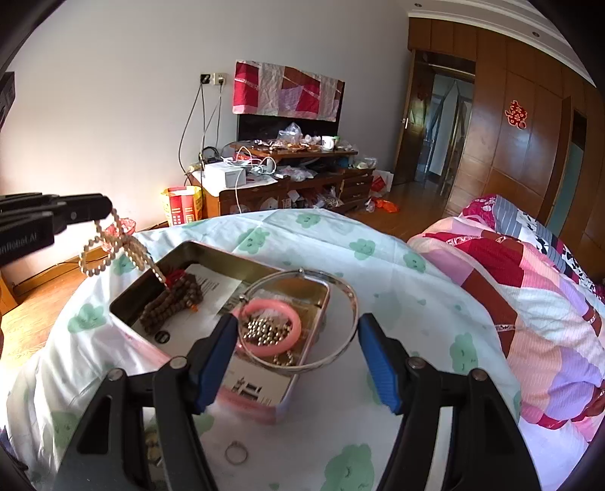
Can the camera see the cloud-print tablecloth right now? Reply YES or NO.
YES
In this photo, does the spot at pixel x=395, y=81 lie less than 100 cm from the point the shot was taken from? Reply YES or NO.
NO
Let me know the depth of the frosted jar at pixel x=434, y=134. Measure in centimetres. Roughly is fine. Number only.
not in the image
